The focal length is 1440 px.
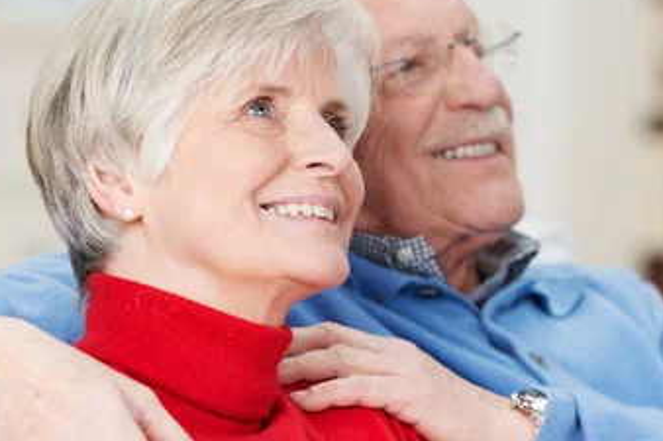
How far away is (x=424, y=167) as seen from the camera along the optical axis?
1.72 m

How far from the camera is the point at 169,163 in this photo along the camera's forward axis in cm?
122

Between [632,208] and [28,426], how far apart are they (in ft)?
10.1

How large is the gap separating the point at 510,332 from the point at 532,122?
250 cm

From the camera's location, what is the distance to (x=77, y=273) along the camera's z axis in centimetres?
135

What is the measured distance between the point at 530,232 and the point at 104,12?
3.06 feet

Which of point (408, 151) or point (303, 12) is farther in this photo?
point (408, 151)

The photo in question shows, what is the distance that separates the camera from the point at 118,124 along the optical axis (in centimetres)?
122

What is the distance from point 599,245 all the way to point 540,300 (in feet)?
7.30

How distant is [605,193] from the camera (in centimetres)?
391

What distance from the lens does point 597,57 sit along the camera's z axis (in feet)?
12.8

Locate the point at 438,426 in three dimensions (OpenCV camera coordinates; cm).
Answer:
(10, 19, 134)

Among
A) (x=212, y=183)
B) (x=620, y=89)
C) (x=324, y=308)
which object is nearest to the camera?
(x=212, y=183)

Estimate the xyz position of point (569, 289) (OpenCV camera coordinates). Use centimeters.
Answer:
(29, 8, 176)

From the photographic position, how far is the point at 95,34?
1.25 m

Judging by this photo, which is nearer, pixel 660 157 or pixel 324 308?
pixel 324 308

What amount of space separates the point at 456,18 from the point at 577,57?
86.7 inches

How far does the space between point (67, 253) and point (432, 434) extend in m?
0.43

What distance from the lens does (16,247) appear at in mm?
3826

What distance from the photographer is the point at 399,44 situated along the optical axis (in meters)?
1.71

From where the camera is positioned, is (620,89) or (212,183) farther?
(620,89)

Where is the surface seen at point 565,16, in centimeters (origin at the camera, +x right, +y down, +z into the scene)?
(64, -56, 392)

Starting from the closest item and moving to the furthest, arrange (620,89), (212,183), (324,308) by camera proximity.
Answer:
1. (212,183)
2. (324,308)
3. (620,89)
